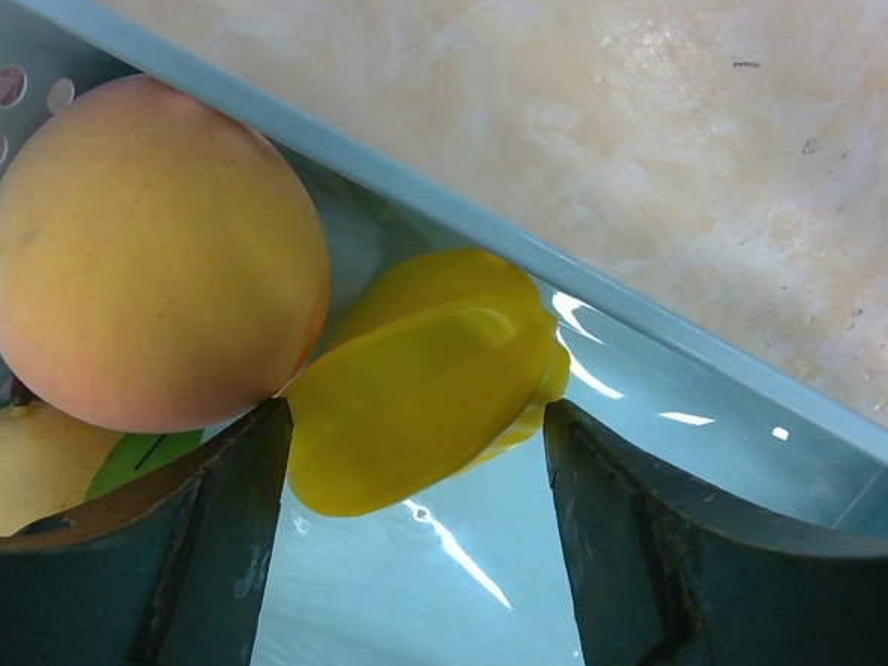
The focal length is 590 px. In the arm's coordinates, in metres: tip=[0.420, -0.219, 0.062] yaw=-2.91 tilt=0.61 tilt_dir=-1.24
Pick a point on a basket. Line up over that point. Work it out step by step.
Basket: at (439, 596)
Going straight down, the gripper lands at: (418, 416)
Offset right in the image ≈ 0.003 m
Offset up in the image ≈ -0.091 m
Image right, in the arm's axes = (cos(yaw), sin(yaw)) = (cos(-2.91), sin(-2.91)) = (-0.973, -0.230)
Image up, in the arm's axes = (-sin(yaw), cos(yaw)) = (0.230, -0.973)
Move = offset right × image right + offset up × image up = 0.003 × (-0.973, -0.230) + (-0.091) × (0.230, -0.973) = (-0.024, 0.088) m
New position = tip + move = (0.420, -0.219) + (-0.024, 0.088) = (0.396, -0.131) m
Distance to move = √((-0.024)² + 0.088²) = 0.091 m
Lined up before moving (within 0.02 m)? 0.091 ≥ 0.02, so no
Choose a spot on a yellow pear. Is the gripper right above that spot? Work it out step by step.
Yellow pear: at (32, 459)
Going straight down, the gripper lands at: (418, 416)
Offset right in the image ≈ -0.098 m
Offset up in the image ≈ -0.009 m
Image right, in the arm's axes = (cos(yaw), sin(yaw)) = (cos(-2.91), sin(-2.91)) = (-0.973, -0.230)
Image up, in the arm's axes = (-sin(yaw), cos(yaw)) = (0.230, -0.973)
Move = offset right × image right + offset up × image up = -0.098 × (-0.973, -0.230) + (-0.009) × (0.230, -0.973) = (0.093, 0.031) m
New position = tip + move = (0.420, -0.219) + (0.093, 0.031) = (0.513, -0.188) m
Distance to move = √(0.093² + 0.031²) = 0.098 m
Lined up (within 0.02 m)? 0.098 ≥ 0.02, so no
